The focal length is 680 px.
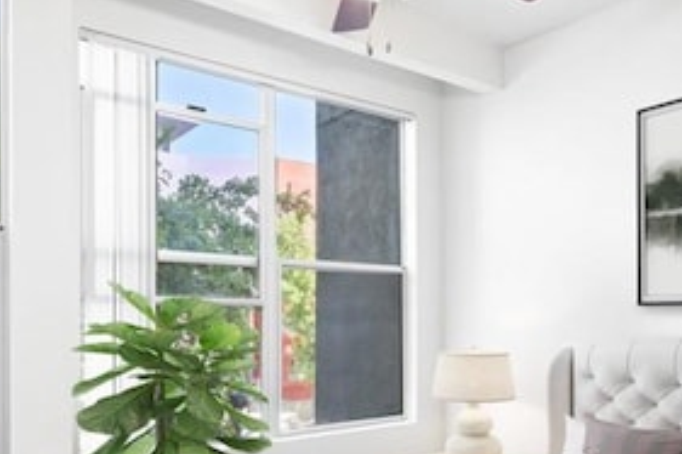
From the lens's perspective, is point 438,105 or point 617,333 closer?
point 617,333

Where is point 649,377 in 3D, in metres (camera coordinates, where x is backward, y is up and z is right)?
(-2.77, -0.65, 1.34)

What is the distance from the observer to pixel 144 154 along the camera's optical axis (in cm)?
323

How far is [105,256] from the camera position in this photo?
3.09 meters

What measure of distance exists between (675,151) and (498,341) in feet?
4.48

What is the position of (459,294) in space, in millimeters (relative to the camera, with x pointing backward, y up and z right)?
(-4023, -423, 724)

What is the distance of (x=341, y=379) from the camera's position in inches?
147

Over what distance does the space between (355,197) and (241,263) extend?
0.85 metres

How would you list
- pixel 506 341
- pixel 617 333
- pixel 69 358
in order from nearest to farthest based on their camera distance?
pixel 69 358 < pixel 617 333 < pixel 506 341

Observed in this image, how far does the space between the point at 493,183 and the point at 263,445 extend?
1.99 m

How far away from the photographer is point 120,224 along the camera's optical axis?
124 inches

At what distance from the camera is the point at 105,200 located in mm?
3131

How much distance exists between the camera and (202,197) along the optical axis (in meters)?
3.41

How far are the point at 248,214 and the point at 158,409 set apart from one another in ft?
3.94

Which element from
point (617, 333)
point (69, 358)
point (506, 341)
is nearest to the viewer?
point (69, 358)

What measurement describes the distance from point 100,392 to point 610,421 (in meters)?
2.28

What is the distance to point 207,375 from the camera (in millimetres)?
2699

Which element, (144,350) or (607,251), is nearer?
(144,350)

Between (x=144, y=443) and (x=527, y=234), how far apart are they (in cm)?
222

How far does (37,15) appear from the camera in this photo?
8.46 ft

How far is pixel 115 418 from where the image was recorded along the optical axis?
8.42 feet

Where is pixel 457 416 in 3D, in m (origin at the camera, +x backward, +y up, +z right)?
(-3.59, -1.05, 0.65)
